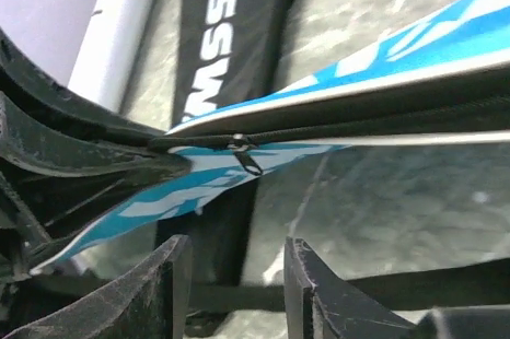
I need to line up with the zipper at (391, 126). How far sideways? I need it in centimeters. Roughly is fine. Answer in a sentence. Relative to the jaws, the side-to-side position of the zipper at (391, 126) is 5 centimetres right.
